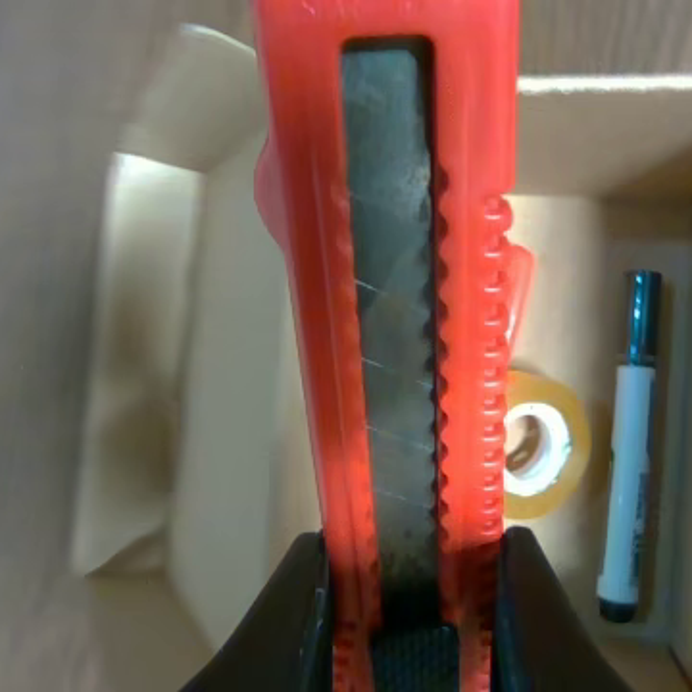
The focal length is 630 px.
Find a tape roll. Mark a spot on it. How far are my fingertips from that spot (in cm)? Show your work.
Where the fingertips would meet: at (391, 568), depth ~ 9.5 cm
Tape roll: at (543, 471), depth ~ 25.8 cm
Ahead = object depth - fingertip depth = 25.8 - 9.5 = 16.3 cm
Right of the fingertips ~ 6.1 cm
Down from the fingertips ~ 1.8 cm
Total distance = sqrt(ahead**2 + right**2 + down**2) = sqrt(16.3**2 + 6.1**2 + 1.8**2) = 17.5 cm
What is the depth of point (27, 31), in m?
0.34
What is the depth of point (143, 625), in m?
0.30
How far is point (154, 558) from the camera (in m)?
0.30
